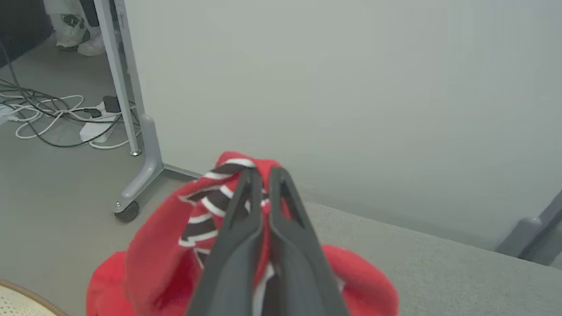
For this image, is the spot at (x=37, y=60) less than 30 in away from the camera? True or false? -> false
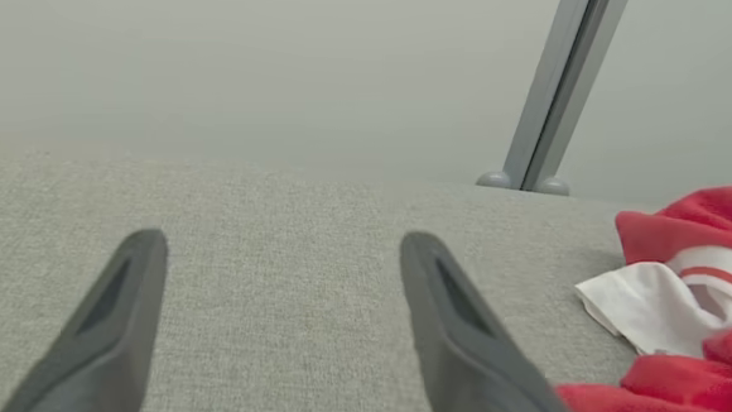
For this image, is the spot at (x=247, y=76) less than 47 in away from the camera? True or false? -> true
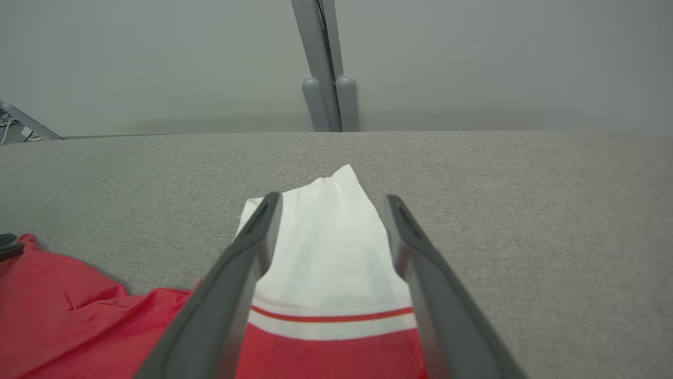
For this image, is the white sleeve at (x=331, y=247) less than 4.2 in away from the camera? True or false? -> false
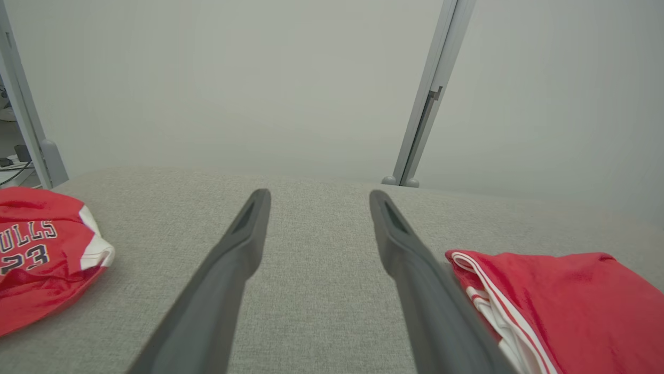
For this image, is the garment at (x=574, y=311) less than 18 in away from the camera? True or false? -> true
